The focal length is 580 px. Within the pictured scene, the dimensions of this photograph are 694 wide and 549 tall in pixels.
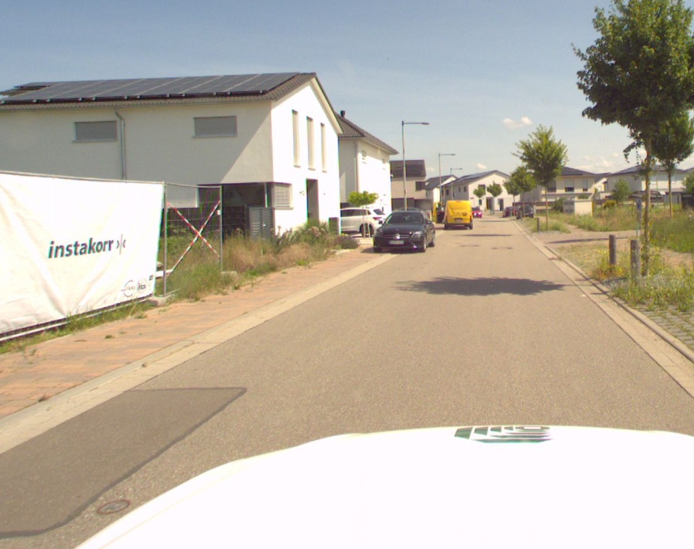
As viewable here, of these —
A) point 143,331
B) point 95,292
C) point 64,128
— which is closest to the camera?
point 143,331

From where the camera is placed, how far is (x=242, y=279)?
13197 millimetres

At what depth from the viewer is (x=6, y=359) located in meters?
7.25

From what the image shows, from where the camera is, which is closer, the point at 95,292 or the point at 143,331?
the point at 143,331

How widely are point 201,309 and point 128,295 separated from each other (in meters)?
1.00

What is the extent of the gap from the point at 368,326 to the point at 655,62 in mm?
6438

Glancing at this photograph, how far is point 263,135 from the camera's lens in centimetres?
2259

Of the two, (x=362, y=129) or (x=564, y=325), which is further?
(x=362, y=129)

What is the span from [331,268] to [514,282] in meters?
5.40

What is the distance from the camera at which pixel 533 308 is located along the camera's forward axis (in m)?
8.44

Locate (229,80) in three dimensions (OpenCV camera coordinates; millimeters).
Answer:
(-4442, -7603, 24242)

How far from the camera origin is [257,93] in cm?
2303

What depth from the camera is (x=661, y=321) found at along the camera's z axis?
268 inches

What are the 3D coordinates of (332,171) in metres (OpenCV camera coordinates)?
(-0.57, -5.08, 30.02)

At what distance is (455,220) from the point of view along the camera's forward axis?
38.8 metres

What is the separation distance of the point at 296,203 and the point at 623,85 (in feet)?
56.7

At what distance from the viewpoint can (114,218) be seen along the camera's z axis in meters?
9.07

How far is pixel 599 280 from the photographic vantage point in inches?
430

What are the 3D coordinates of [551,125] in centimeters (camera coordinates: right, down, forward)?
(1101, -788, 2957)

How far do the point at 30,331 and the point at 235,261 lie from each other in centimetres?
680

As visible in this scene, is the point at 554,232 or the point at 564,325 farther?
the point at 554,232

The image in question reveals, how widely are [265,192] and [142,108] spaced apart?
534 cm

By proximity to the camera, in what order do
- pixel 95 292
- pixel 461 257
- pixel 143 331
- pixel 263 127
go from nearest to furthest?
pixel 143 331, pixel 95 292, pixel 461 257, pixel 263 127
